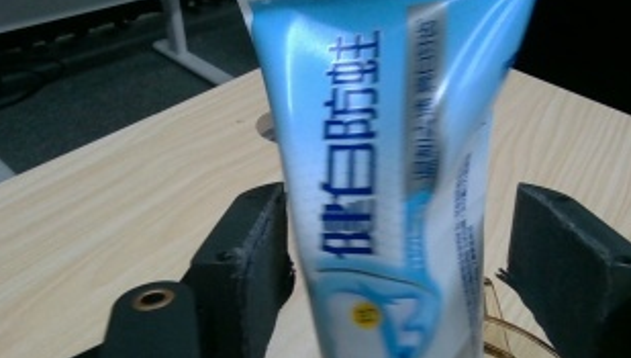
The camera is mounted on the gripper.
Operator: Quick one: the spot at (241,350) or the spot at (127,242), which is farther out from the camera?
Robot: The spot at (127,242)
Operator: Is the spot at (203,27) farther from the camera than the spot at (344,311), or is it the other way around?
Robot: The spot at (203,27)
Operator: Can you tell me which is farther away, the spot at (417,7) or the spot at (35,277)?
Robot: The spot at (35,277)
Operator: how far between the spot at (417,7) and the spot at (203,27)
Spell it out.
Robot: Two hundred twelve centimetres
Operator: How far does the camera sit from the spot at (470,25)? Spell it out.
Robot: Eight centimetres
